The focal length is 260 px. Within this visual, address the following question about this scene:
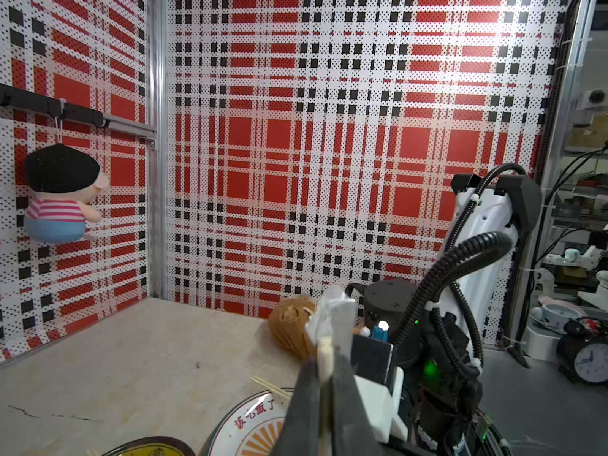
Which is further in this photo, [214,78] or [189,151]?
[189,151]

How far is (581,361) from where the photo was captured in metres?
0.504

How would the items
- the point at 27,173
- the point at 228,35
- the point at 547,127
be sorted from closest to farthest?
the point at 27,173, the point at 547,127, the point at 228,35

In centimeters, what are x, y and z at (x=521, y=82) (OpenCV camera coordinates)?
(50.6, -31.6, 55.3)

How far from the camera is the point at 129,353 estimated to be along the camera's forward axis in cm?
55.1

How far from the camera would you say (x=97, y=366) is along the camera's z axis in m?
0.510

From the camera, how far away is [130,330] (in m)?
0.623

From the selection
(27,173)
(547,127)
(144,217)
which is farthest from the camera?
(144,217)

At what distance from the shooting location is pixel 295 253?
742 mm

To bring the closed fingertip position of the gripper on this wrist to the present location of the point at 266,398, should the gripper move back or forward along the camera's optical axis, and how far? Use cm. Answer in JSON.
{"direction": "forward", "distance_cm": 33.5}

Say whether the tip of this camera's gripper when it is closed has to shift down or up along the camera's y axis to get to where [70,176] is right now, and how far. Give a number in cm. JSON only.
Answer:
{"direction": "up", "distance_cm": 13.9}

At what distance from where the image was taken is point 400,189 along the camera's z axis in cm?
64.7

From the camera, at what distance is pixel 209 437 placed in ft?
1.260

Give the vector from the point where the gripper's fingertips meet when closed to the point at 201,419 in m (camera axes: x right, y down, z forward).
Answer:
(-0.163, 0.227, 0.317)

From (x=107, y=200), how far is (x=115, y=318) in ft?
0.903

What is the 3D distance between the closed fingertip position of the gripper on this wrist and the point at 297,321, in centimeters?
42.8

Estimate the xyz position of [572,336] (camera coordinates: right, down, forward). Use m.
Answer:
(0.598, 0.226, 0.527)

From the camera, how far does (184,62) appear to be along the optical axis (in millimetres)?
744

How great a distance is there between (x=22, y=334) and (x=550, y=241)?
1.158 metres

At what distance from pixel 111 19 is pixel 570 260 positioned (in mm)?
1561

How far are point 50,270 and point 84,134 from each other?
0.286m

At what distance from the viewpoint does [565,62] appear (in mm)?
507

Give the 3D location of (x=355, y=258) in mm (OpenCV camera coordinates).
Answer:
(145, 78, 702)

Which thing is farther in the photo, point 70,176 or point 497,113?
point 497,113

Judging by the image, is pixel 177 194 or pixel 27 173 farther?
pixel 177 194

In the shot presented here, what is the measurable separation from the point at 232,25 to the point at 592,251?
4.544 ft

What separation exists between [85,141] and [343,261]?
66.5cm
